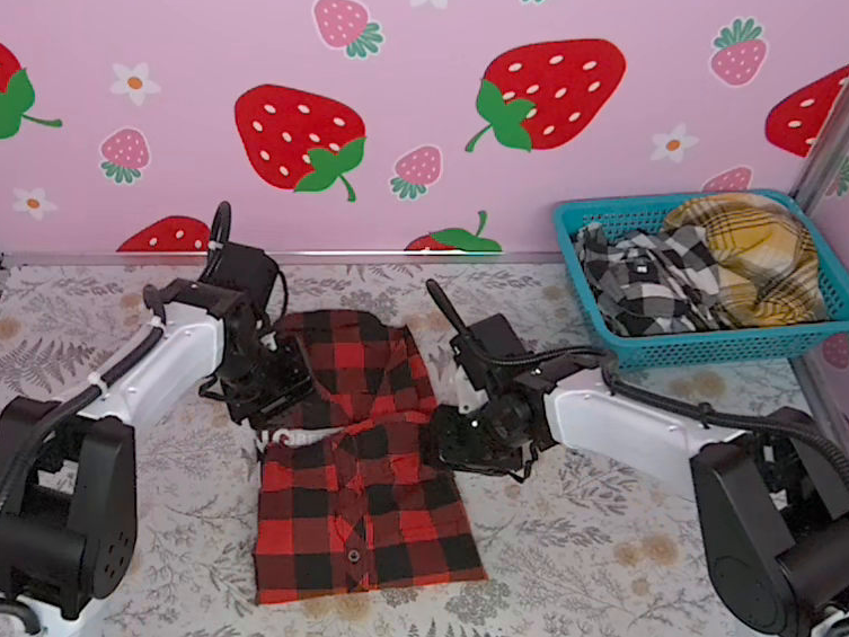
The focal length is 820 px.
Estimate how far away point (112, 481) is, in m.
0.541
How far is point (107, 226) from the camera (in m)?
1.216
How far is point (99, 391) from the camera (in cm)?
58.0
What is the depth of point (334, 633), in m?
0.883
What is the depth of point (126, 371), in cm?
62.0
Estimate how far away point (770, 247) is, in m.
1.083
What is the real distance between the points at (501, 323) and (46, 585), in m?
0.476
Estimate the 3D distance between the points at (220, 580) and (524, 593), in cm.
33.9
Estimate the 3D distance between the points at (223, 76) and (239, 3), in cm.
11.0
